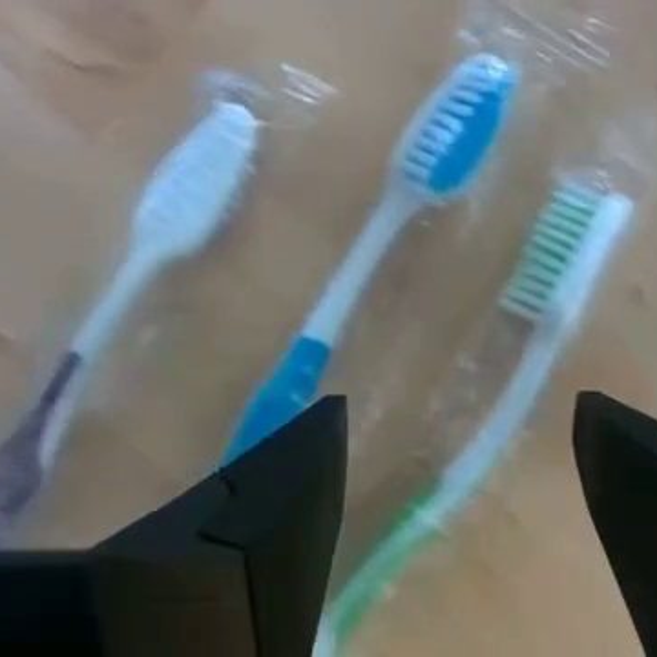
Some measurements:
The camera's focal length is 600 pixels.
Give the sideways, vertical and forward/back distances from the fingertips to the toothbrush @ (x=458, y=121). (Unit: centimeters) Left by 0.2 cm, up by 5.2 cm, forward by 2.8 cm.
